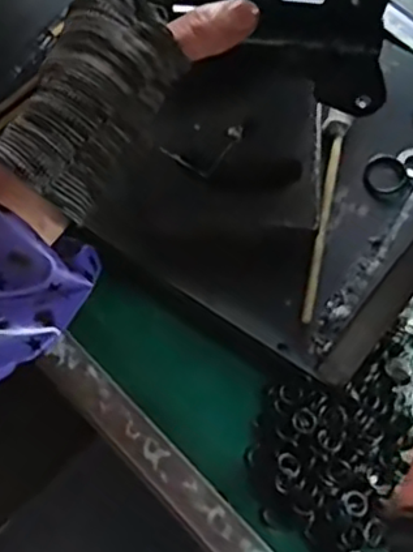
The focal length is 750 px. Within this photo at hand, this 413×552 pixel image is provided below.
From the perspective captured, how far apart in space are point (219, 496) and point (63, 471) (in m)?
0.22

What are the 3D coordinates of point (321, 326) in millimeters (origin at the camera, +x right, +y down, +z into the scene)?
(57, 25, 389)

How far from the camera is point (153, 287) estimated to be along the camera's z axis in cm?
39.5

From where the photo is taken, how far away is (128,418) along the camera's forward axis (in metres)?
0.37

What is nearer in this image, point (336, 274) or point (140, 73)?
point (140, 73)

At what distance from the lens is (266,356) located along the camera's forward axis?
1.286 ft

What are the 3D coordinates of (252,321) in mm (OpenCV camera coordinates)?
(23, 23, 389)

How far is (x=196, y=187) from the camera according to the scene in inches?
15.24

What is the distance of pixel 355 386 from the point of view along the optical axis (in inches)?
15.02

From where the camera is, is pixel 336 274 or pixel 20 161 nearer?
pixel 20 161

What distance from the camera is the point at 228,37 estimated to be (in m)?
0.29

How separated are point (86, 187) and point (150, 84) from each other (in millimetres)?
47

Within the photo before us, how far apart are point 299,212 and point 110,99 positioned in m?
0.14

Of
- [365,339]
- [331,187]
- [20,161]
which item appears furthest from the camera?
[331,187]

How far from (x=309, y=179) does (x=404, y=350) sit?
0.10 metres

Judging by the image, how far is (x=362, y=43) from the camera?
1.007 ft

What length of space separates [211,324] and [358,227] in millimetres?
95

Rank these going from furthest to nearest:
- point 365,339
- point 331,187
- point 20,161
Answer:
1. point 331,187
2. point 365,339
3. point 20,161

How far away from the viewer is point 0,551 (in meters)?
0.51

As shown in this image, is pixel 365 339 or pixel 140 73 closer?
pixel 140 73

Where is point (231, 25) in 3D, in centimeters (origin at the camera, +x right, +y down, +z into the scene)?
(1.0, -9.9, 29.3)

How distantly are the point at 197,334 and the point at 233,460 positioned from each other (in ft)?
0.21

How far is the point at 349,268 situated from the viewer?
403 millimetres
